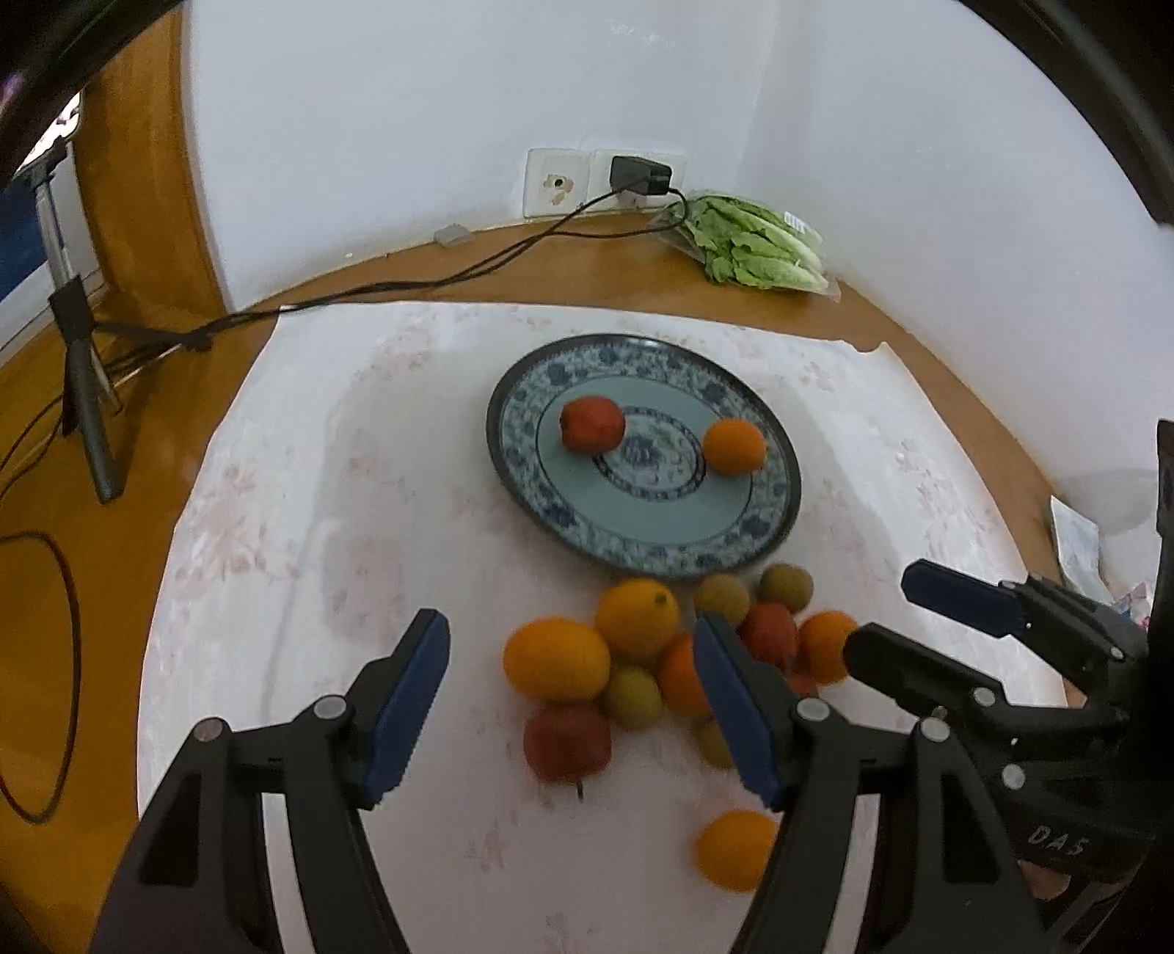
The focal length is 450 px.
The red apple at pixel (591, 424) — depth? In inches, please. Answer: 8.4
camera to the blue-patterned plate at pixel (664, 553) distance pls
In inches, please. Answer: 8.0
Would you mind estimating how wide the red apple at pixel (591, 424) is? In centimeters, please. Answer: 3.2
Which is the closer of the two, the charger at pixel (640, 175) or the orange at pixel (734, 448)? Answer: orange
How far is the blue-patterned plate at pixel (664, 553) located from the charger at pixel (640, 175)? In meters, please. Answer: 0.451
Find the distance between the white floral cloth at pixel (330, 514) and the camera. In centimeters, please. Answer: 19.5
